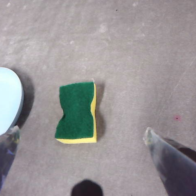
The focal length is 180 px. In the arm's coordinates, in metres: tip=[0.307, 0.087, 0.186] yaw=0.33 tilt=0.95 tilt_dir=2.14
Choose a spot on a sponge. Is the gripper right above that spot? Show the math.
Sponge: pixel (76, 111)
Where the gripper would land: (119, 171)
Gap right in the image ≈ -0.057 m
Gap up in the image ≈ 0.089 m
Image right, in the arm's axes = (cos(yaw), sin(yaw)) = (cos(0.33), sin(0.33)) = (0.946, 0.324)
Image up, in the arm's axes = (-sin(yaw), cos(yaw)) = (-0.324, 0.946)
Move = gap right · image right + gap up · image up = -0.057 · (0.946, 0.324) + 0.089 · (-0.324, 0.946) = (-0.083, 0.066) m
New position = tip + move = (0.307, 0.087) + (-0.083, 0.066) = (0.224, 0.153) m
Distance to move = √((-0.083)² + 0.066²) = 0.106 m
Lined up (within 0.02 m)? 0.106 ≥ 0.02, so no
